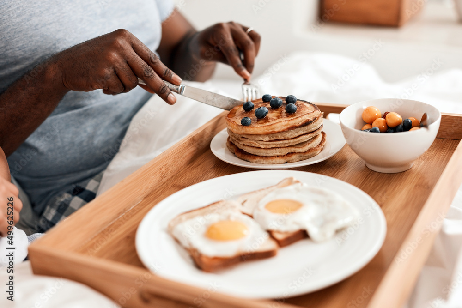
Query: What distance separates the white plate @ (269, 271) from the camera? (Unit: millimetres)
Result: 618 mm
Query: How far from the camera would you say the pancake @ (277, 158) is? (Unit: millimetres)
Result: 829 mm
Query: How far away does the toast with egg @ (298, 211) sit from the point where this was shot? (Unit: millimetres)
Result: 661 mm
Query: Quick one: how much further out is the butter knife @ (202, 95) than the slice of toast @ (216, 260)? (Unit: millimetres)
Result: 287 mm
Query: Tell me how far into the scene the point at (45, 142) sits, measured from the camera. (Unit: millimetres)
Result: 1039 mm
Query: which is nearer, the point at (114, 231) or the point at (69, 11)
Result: The point at (114, 231)
